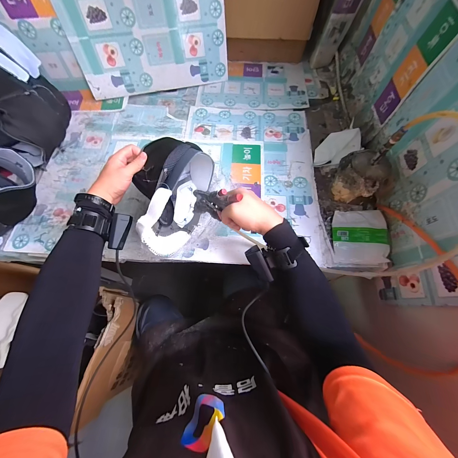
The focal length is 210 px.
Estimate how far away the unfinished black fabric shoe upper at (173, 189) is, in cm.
45.7
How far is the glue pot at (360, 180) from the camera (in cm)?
50.1
